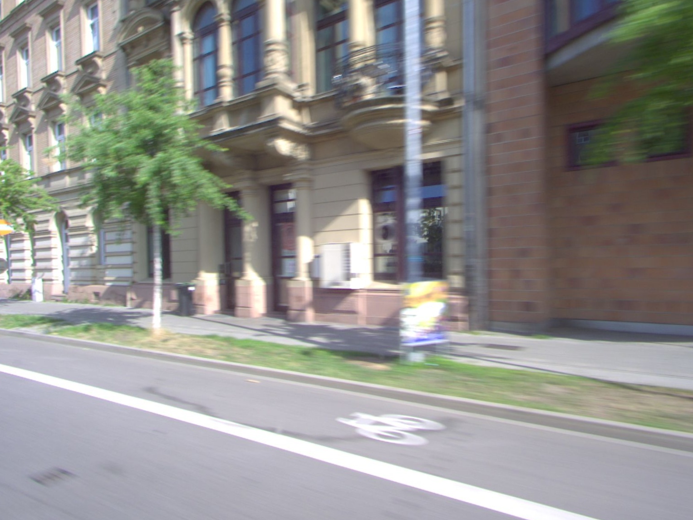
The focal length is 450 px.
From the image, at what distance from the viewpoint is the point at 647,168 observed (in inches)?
329

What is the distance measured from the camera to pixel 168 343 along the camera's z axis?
8.98 meters

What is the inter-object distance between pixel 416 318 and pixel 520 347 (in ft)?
7.92

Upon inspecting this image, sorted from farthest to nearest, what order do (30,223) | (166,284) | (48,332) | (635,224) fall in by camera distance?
1. (30,223)
2. (166,284)
3. (48,332)
4. (635,224)

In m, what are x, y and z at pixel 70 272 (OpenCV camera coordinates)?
(-12.18, 0.55, 19.57)

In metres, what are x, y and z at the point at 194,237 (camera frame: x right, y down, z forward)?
(-4.69, -0.66, 13.73)

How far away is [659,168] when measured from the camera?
8.26m

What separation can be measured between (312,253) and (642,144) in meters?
7.49

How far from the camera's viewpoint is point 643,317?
329 inches

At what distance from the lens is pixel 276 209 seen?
12.5m

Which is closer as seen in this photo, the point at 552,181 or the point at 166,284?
the point at 552,181

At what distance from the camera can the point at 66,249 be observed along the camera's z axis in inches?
774

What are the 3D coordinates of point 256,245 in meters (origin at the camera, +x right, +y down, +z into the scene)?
(-2.47, -0.40, 12.18)

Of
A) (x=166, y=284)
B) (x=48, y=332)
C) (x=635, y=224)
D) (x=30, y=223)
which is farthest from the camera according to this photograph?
(x=30, y=223)

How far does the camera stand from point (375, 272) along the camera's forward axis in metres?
10.6

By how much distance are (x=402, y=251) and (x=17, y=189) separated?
1366cm

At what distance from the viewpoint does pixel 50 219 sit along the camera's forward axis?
1948cm

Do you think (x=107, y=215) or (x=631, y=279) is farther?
(x=107, y=215)

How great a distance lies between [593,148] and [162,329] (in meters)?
8.89

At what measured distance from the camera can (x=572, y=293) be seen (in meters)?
9.04

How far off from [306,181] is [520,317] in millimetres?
5786

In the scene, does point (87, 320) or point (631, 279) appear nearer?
point (631, 279)

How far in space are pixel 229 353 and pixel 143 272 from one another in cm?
938
